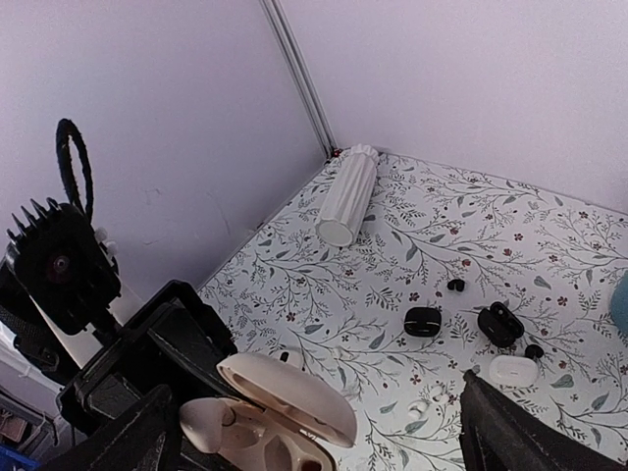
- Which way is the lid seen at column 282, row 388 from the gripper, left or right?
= left
